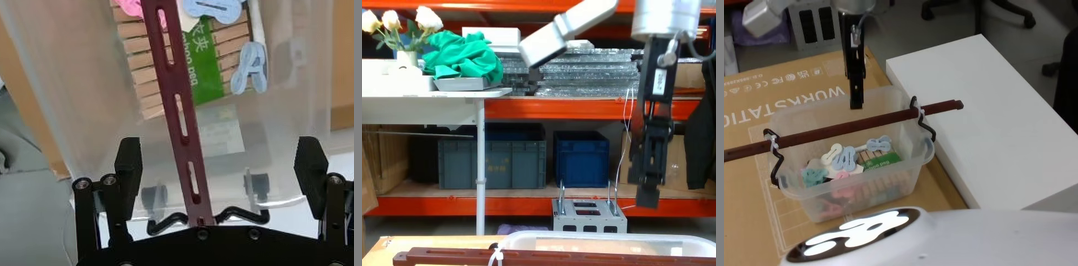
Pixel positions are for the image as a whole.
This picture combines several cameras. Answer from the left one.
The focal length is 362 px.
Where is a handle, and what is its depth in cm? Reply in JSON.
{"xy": [175, 87], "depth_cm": 20.0}
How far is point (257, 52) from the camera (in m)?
0.34
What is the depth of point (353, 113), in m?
0.41
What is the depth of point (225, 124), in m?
0.35
